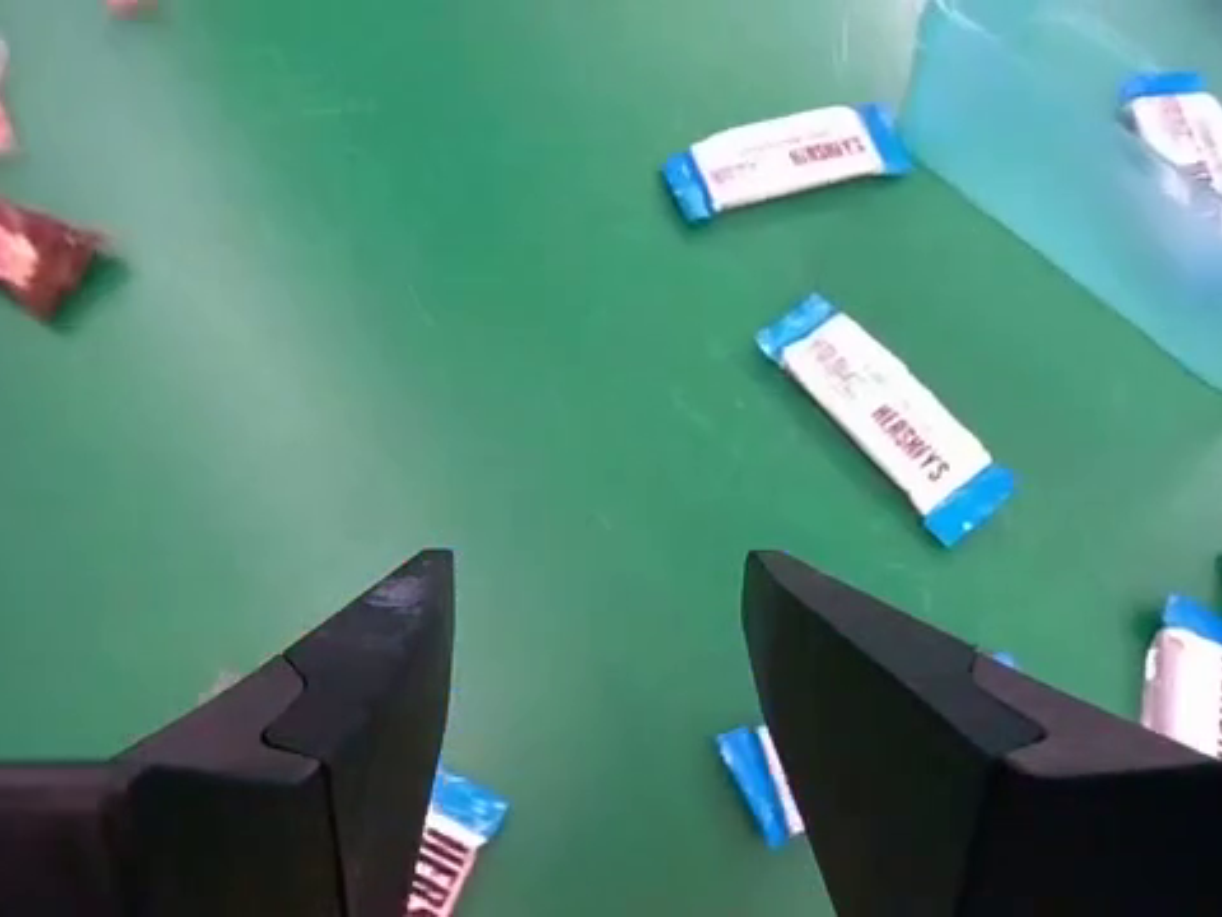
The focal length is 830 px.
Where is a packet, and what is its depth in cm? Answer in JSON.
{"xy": [780, 156], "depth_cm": 32.6}
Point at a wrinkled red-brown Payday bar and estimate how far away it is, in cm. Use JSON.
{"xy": [31, 253], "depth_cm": 31.4}
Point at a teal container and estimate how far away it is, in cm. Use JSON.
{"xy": [1022, 64], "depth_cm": 26.8}
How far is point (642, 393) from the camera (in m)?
0.300
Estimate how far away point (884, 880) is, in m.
0.075
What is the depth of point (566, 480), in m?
0.289
